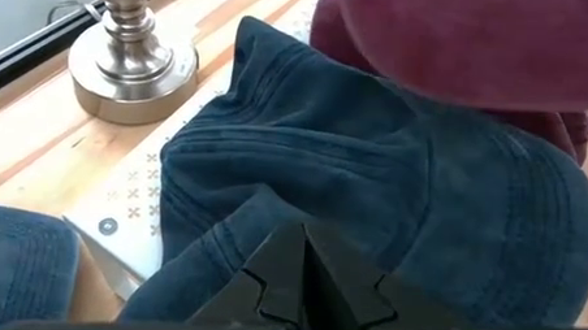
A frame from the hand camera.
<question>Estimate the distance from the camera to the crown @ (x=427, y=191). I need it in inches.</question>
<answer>around 7.6 in</answer>
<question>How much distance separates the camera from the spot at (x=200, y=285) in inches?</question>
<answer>around 6.2 in</answer>
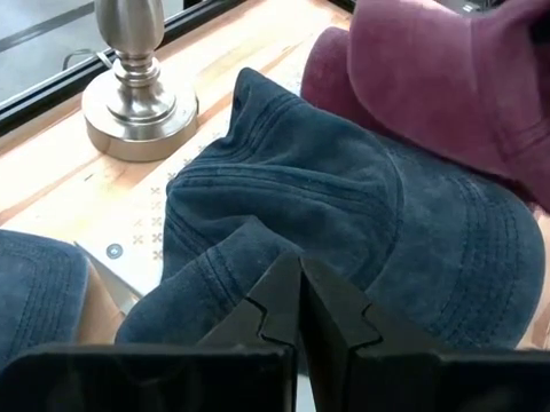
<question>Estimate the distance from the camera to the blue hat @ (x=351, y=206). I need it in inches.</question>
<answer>around 7.1 in</answer>
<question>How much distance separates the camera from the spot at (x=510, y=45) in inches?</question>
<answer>around 8.5 in</answer>
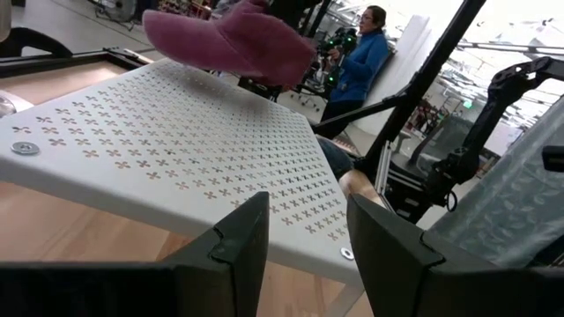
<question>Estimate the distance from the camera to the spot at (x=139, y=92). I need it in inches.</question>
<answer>around 9.2 in</answer>
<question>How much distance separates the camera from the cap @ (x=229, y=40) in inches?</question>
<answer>around 12.1 in</answer>
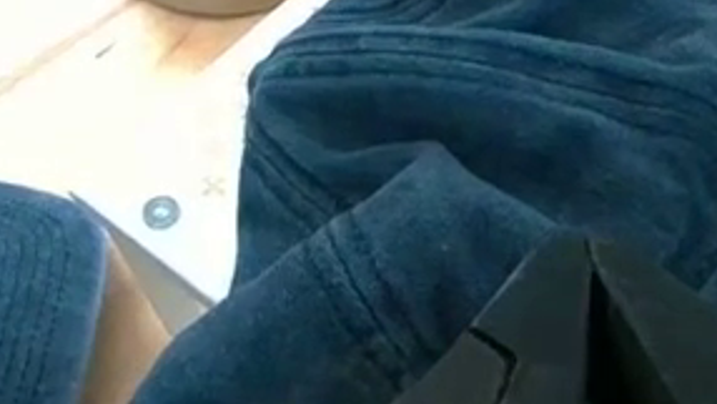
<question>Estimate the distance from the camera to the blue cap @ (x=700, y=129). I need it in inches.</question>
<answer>around 6.6 in</answer>
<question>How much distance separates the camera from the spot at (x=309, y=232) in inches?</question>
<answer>around 8.4 in</answer>
